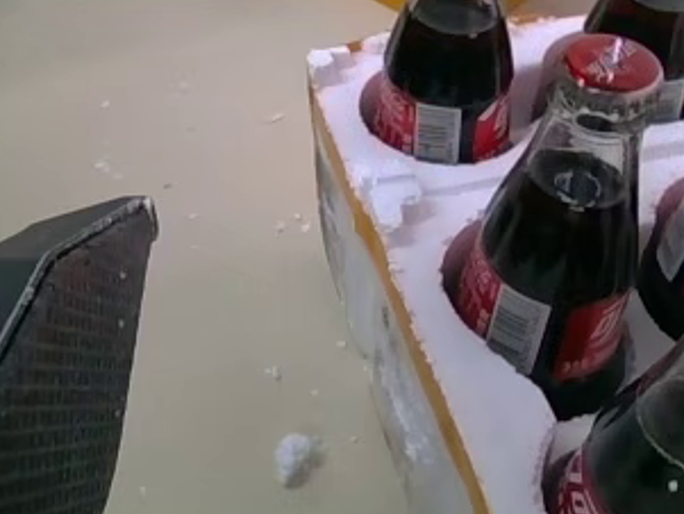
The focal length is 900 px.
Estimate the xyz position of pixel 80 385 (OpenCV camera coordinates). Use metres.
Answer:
(-0.023, 0.011, 0.079)

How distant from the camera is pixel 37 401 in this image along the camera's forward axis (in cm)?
7.0

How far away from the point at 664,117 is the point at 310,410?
17.8 centimetres

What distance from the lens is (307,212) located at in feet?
1.397

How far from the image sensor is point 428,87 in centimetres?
30.8

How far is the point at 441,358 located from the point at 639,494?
0.241ft

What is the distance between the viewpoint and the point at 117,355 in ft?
0.292

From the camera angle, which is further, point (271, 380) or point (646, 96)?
point (271, 380)

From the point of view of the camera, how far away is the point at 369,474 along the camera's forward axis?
0.342m

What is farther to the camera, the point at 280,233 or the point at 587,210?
the point at 280,233

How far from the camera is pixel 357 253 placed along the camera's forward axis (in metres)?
0.326

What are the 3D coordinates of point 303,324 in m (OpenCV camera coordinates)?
(-0.016, 0.028, 0.384)

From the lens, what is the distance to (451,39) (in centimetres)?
29.9

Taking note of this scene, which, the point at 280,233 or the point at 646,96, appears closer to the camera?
the point at 646,96

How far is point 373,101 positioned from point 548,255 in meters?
0.113

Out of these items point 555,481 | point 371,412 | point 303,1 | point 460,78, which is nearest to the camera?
point 555,481

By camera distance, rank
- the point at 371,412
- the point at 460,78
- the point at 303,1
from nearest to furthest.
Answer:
the point at 460,78, the point at 371,412, the point at 303,1

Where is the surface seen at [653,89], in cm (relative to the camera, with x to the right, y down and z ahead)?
(7.6, -4.1, 21.5)

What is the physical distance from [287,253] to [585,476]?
212mm

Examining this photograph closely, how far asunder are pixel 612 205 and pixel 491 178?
79mm

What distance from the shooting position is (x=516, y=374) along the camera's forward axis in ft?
0.850

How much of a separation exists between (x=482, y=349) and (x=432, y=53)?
0.104 meters

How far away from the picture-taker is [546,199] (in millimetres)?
242
